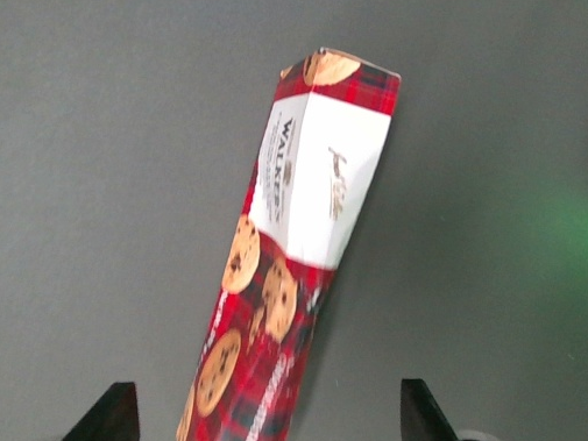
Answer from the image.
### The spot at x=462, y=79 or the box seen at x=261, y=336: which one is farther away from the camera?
That would be the spot at x=462, y=79.

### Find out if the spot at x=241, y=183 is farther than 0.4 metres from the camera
No.

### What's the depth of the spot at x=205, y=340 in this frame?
That's 0.279 metres.

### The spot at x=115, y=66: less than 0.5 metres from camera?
Yes.

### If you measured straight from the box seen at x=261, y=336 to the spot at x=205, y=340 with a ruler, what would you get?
0.080 metres or so.

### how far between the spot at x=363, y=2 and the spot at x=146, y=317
Approximately 0.231 metres.

